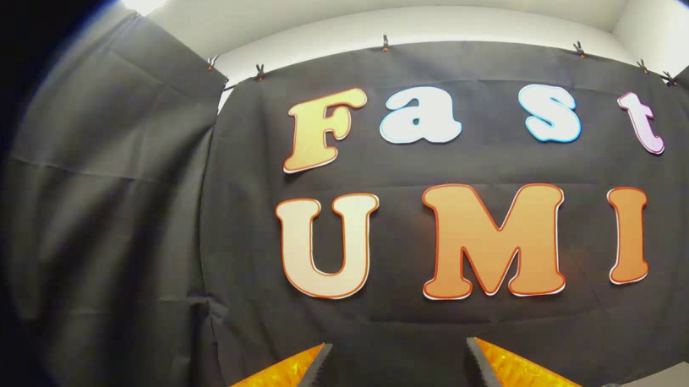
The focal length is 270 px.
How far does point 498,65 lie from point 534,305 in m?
0.762

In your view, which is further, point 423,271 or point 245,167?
point 245,167

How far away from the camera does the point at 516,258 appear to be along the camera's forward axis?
0.445 m

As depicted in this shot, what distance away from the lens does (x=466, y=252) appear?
49.0 centimetres

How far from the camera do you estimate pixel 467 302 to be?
17.87 inches

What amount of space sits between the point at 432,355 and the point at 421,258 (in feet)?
0.789

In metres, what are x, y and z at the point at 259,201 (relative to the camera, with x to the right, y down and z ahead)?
(-0.245, 0.020, 0.753)

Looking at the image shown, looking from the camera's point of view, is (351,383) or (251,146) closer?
(351,383)

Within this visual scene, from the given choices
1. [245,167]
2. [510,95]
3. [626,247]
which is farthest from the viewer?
[245,167]

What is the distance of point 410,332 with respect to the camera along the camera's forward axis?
472 mm

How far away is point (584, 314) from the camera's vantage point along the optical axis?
337 millimetres

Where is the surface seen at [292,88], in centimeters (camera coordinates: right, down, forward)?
(-20.2, -43.0, 89.1)

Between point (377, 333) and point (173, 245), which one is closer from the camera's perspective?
point (377, 333)

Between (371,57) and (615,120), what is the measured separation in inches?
31.51

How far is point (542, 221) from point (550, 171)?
14.1cm

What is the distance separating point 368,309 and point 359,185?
32.3 cm

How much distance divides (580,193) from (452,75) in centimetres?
50.6

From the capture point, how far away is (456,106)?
628 mm

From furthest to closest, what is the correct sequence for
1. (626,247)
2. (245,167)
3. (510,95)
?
(245,167), (510,95), (626,247)

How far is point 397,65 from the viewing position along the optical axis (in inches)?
30.08

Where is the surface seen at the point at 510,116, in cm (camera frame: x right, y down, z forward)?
(39.6, -24.1, 56.6)

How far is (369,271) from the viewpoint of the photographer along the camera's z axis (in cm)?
55.5

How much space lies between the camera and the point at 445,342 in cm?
43.7
